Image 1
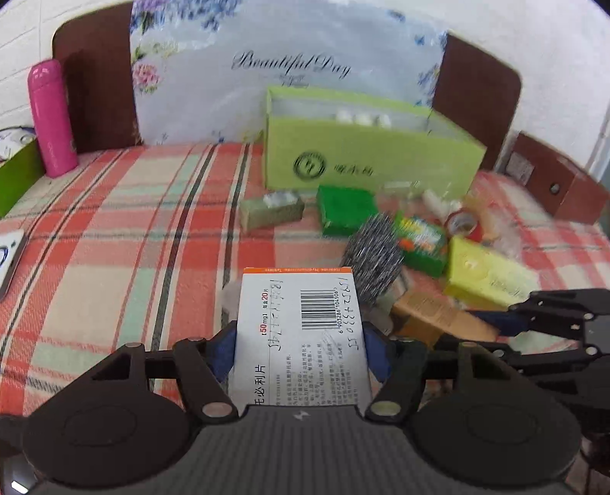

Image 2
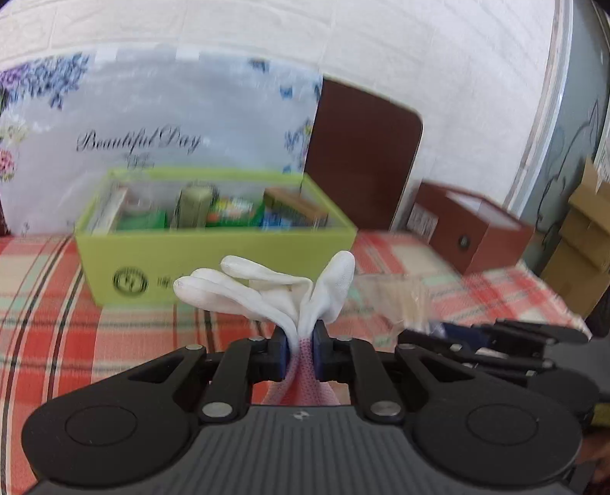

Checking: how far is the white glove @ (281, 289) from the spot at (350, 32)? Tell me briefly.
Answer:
Looks like 395 mm.
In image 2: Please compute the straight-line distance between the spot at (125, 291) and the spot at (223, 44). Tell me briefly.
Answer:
It comes to 319 mm.
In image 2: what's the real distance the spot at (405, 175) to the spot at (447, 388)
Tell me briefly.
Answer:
About 483 mm apart.
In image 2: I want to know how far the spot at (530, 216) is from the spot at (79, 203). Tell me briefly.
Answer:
approx 1243 mm
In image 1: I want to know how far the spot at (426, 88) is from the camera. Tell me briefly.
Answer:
I'd estimate 390 mm.
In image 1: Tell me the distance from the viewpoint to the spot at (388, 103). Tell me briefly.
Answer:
400 mm, roughly.
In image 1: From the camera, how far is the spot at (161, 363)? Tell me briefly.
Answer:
Depth: 84 mm.
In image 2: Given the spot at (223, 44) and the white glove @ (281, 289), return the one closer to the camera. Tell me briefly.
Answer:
The white glove @ (281, 289), by the look of it.
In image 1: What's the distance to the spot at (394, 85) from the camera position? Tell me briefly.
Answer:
It's 386 mm away.
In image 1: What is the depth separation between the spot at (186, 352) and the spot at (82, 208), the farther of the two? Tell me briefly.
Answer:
The spot at (82, 208) is farther by 173 mm.
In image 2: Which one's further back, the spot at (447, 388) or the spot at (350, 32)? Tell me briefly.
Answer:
The spot at (350, 32) is deeper.
